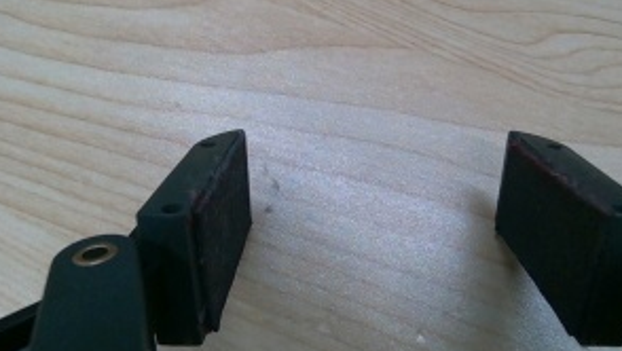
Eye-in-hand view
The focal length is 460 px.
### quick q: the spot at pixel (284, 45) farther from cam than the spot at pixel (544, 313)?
Yes.

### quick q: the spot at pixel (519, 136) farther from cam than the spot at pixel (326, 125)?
No.

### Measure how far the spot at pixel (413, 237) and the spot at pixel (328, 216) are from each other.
~2.0 centimeters.

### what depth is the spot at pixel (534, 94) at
~12.0 centimeters.

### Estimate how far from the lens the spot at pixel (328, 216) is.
~10.7 centimeters.

